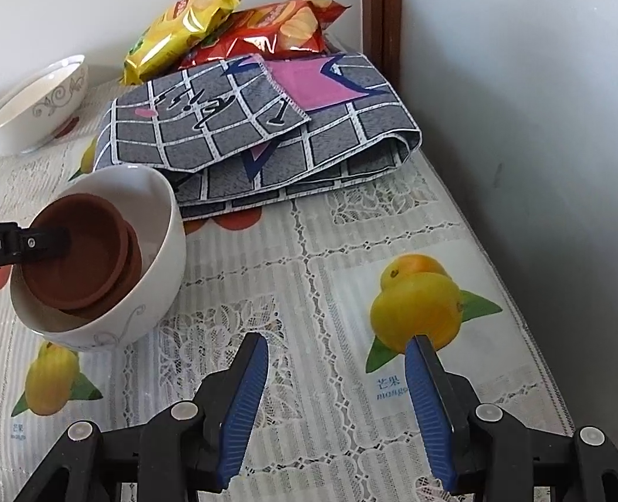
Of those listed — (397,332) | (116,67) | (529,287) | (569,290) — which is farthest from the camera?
(116,67)

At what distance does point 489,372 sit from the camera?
16.8 centimetres

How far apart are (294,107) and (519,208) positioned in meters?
0.25

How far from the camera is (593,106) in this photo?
198mm

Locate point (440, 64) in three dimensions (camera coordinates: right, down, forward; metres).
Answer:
(0.168, -0.246, 0.406)

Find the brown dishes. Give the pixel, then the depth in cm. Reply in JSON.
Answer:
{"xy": [87, 254], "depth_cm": 18.6}

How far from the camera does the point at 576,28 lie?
7.20 inches

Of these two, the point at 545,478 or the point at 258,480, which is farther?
the point at 258,480

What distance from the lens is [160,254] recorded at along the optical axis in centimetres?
16.4

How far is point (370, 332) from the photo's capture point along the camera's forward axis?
0.632 feet

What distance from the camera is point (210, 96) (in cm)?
29.5

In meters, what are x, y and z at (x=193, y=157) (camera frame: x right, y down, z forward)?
(-0.086, -0.069, 0.253)

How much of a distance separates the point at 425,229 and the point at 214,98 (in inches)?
8.38

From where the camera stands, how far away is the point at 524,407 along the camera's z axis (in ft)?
0.50

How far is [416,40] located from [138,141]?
40.8 cm

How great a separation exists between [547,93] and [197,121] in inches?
12.10

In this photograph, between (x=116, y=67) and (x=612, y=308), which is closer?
(x=612, y=308)

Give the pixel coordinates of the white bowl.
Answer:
(166, 227)

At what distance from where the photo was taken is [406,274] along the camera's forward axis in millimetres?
210
